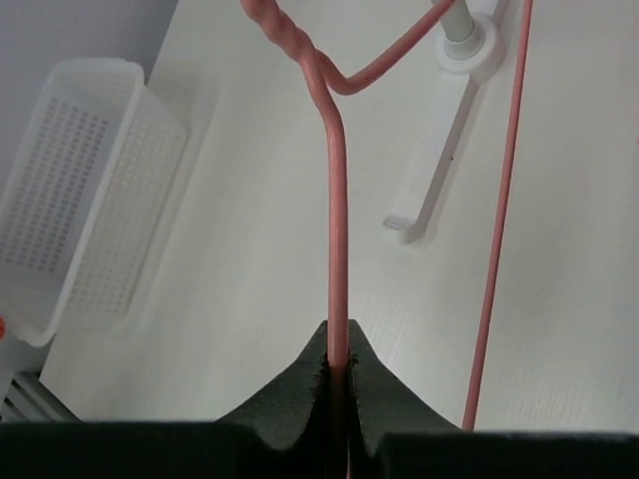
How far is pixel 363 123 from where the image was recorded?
0.501 m

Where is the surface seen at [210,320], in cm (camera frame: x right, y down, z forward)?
(-12.2, 9.3, 55.9)

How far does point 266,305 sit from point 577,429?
310 mm

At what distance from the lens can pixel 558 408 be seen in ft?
1.094

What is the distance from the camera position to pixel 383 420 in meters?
0.077

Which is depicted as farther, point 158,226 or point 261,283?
point 158,226

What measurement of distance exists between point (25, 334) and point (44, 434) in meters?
0.639

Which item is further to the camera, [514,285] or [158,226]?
[158,226]

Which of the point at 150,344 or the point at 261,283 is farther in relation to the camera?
the point at 150,344

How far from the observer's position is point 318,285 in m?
0.484

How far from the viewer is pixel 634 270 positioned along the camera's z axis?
1.076 ft

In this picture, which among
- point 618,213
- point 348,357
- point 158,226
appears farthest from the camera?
point 158,226

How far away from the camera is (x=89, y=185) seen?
0.777 meters

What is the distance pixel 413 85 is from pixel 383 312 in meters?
0.221

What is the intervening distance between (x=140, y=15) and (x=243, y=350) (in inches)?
23.33

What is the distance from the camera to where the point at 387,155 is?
47.5cm

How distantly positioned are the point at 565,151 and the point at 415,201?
125 millimetres

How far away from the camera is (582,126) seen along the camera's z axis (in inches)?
14.73

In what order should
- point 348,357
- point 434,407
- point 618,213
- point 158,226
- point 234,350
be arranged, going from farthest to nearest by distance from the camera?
1. point 158,226
2. point 234,350
3. point 434,407
4. point 618,213
5. point 348,357

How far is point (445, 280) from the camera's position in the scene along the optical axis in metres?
0.408

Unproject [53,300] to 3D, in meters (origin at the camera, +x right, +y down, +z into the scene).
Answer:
(-0.372, 0.087, 0.702)

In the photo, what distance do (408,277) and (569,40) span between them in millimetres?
238

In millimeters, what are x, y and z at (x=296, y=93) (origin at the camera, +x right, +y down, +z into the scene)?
(-25, -166, 568)
